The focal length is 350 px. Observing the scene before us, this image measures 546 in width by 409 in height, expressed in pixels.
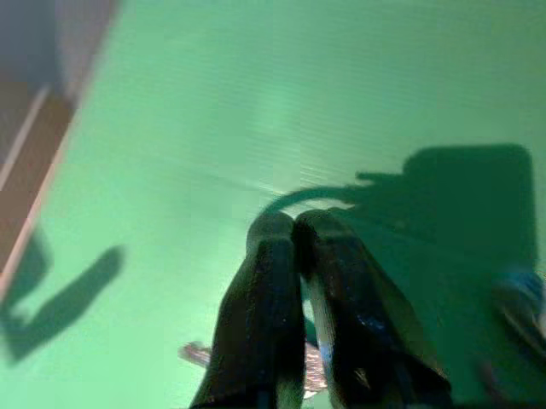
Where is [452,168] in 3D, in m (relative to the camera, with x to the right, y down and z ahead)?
(0.072, -0.015, 0.138)

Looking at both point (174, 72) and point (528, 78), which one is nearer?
point (528, 78)

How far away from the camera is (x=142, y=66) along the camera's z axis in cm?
17.2

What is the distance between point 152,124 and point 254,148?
0.176 feet

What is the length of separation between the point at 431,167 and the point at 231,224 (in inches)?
3.45

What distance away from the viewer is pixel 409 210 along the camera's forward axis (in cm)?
13.9

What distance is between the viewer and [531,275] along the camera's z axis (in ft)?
0.40

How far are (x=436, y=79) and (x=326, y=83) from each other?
47 mm

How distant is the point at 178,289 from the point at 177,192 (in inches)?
1.72

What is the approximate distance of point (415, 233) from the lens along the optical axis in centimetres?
13.7

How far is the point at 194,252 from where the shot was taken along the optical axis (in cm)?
15.3

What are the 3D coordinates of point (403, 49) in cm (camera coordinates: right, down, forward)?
(5.7, -6.8, 15.0)

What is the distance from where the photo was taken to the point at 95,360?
0.506 feet

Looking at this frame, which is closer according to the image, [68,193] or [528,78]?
[528,78]

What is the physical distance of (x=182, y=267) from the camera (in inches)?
6.03

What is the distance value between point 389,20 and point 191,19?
3.78 inches

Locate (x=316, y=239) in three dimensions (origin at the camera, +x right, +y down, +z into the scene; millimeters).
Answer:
(10, 8, 78)

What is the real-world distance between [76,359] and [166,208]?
0.263 ft

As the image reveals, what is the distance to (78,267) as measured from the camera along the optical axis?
162 mm

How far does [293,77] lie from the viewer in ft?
0.52
